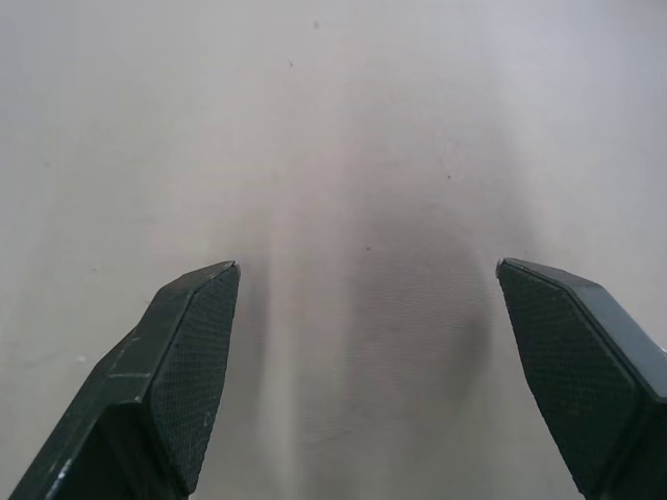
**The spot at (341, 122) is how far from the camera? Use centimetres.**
About 12.8 cm.

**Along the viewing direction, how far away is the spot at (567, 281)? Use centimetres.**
About 7.6 cm.

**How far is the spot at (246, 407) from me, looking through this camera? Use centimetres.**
About 9.6 cm.

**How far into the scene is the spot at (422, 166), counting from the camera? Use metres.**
About 0.123 m.

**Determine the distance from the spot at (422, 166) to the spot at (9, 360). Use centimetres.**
About 12.2 cm.

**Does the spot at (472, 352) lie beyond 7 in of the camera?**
No.

